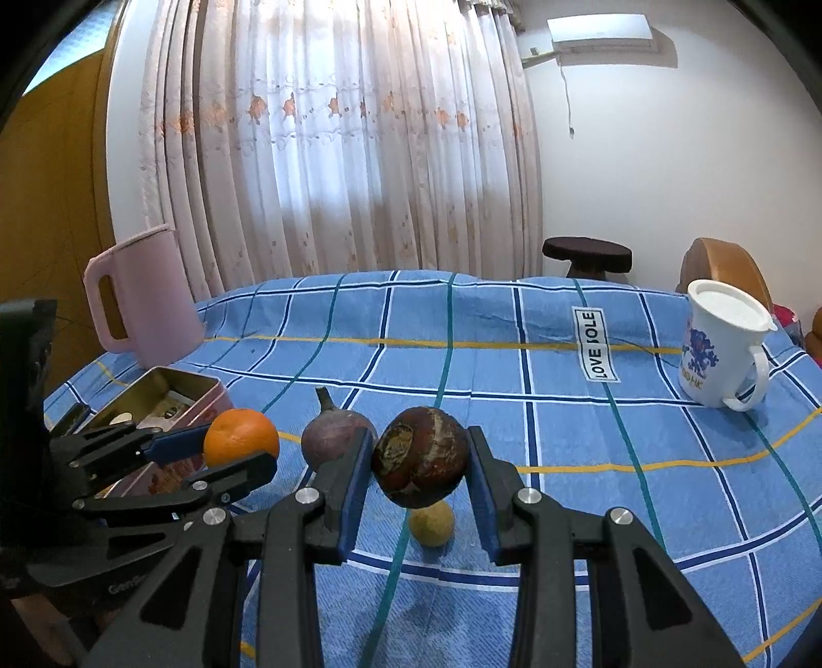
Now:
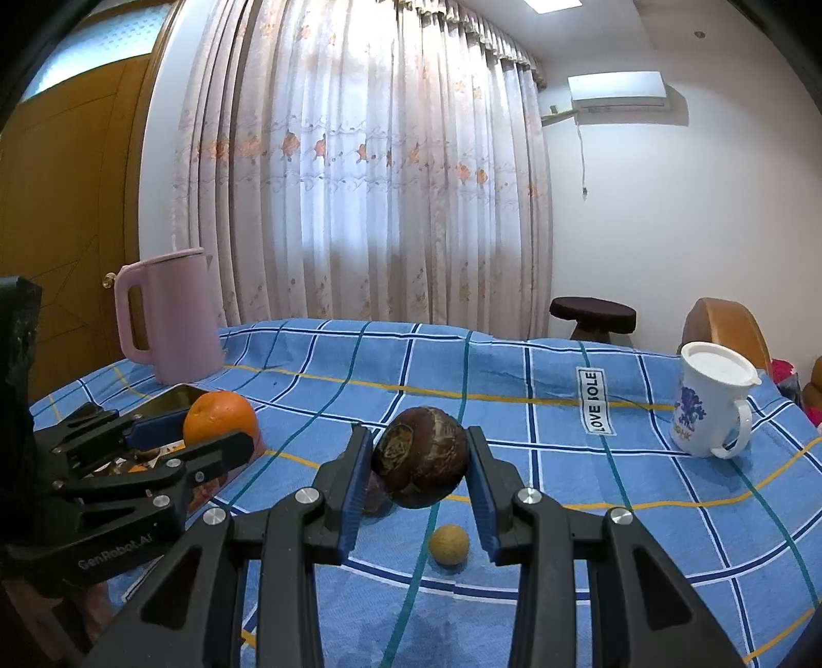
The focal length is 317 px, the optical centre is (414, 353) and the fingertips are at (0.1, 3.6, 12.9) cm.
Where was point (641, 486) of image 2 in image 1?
[652, 442]
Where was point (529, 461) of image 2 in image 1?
[524, 415]
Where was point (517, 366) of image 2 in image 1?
[506, 308]
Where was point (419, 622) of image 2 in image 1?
[402, 614]
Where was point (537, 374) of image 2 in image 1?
[530, 316]
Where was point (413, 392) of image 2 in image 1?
[395, 344]
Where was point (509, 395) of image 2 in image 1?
[500, 341]
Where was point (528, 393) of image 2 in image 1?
[521, 338]
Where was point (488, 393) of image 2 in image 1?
[477, 340]
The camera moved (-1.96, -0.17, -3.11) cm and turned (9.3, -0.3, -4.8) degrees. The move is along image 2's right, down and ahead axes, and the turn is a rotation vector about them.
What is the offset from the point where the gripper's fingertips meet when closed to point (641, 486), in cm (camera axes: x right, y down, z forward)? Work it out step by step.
Match in image 1: (652, 442)
Lens distortion: too large to triangulate
Depth ≈ 19.8 cm
Right of the camera ≈ 19.2 cm
Down from the camera ≈ 11.2 cm
From the fingertips = (right, down, depth) − fingertips = (19.2, 11.2, 19.8) − (0.1, 3.6, 12.9) = (19.1, 7.6, 6.9) cm
Is that point where the fingertips would close? no
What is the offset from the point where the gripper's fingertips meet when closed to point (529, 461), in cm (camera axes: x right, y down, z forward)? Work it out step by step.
Match in image 1: (524, 415)
Lens distortion: too large to triangulate
Depth ≈ 25.4 cm
Right of the camera ≈ 10.2 cm
Down from the camera ≈ 9.5 cm
From the fingertips = (right, down, depth) − fingertips = (10.2, 9.5, 25.4) − (0.1, 3.6, 12.9) = (10.1, 5.9, 12.5) cm
Is that point where the fingertips would close? no
